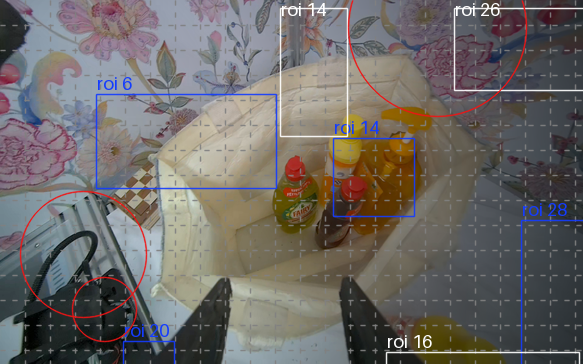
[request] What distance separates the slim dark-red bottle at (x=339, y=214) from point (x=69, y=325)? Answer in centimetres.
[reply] 38.7
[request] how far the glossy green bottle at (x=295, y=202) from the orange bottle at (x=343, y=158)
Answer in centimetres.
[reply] 10.1
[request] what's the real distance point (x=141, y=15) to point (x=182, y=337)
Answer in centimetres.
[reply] 53.6
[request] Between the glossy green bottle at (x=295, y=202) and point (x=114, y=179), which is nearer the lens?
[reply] glossy green bottle at (x=295, y=202)
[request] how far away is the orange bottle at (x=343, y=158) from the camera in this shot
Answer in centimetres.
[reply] 28.9
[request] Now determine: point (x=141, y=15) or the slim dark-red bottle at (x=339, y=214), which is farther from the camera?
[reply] point (x=141, y=15)
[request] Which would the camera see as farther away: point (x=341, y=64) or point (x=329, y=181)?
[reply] point (x=329, y=181)
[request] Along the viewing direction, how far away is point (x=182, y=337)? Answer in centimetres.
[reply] 6.3
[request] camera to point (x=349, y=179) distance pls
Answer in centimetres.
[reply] 26.4
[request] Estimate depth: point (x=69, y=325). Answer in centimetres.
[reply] 26.9
